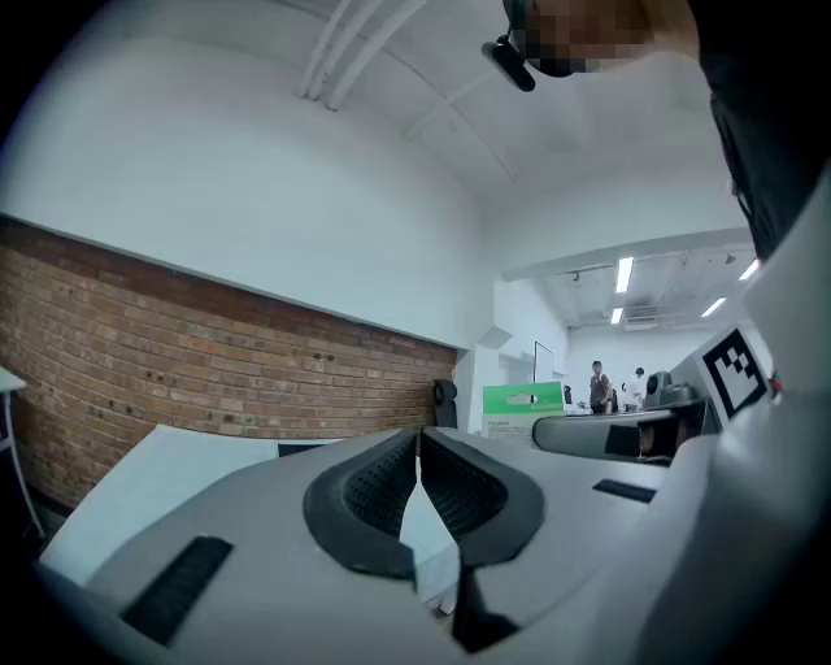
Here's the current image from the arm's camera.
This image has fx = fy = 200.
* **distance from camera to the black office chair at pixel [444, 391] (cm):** 117
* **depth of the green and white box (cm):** 15
